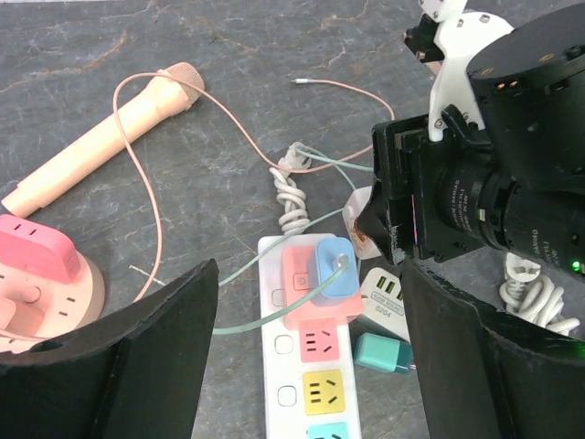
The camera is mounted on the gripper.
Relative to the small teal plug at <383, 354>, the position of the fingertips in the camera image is higher.
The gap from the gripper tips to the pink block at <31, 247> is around 27.2 cm.
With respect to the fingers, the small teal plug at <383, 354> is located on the right.
